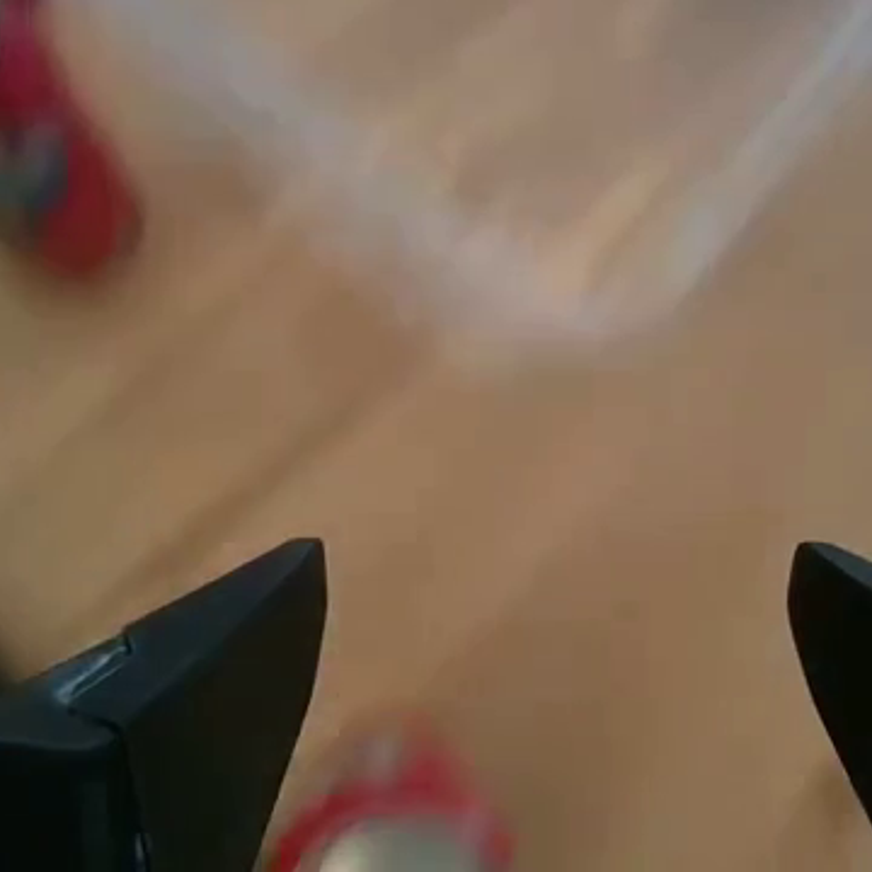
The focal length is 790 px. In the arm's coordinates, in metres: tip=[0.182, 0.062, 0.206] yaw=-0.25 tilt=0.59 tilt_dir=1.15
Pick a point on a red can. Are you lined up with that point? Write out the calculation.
Red can: pixel (383, 822)
Where the gripper would land: (429, 612)
Offset right in the image ~ -0.017 m
Offset up in the image ~ -0.079 m
Image right, in the arm's axes = (cos(yaw), sin(yaw)) = (cos(-0.25), sin(-0.25)) = (0.969, -0.247)
Image up, in the arm's axes = (-sin(yaw), cos(yaw)) = (0.247, 0.969)
Move = offset right * image right + offset up * image up = -0.017 * (0.969, -0.247) + (-0.079) * (0.247, 0.969) = (-0.036, -0.072) m
New position = tip + move = (0.182, 0.062) + (-0.036, -0.072) = (0.146, -0.010) m
Length of the move = sqrt((-0.036)**2 + (-0.072)**2) = 0.080 m
Lined up (within 0.02 m)? 0.080 >= 0.02, so no
